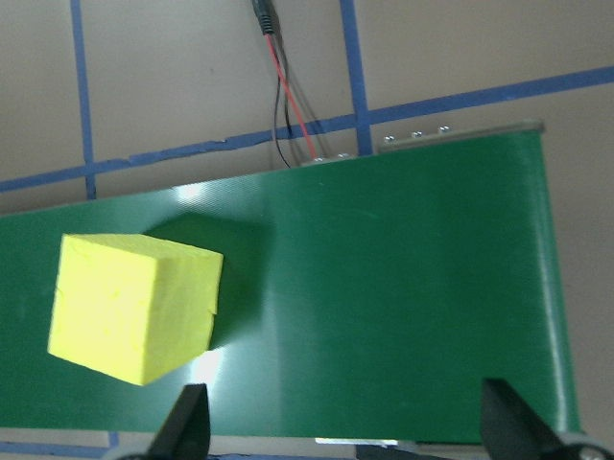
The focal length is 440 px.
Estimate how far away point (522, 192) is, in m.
0.217
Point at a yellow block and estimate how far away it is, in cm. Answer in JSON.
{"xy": [134, 307], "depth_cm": 21.2}
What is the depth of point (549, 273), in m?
0.213
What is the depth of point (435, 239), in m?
0.229
